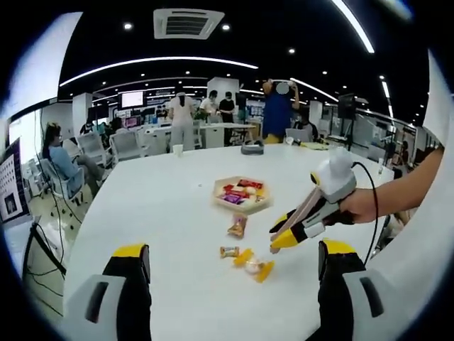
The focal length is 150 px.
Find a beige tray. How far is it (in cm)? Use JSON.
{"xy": [221, 182], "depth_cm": 57.4}
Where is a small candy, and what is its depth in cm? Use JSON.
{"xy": [225, 251], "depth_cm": 29.9}
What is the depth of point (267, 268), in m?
0.252
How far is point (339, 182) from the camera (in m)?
0.186
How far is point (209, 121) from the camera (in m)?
3.356
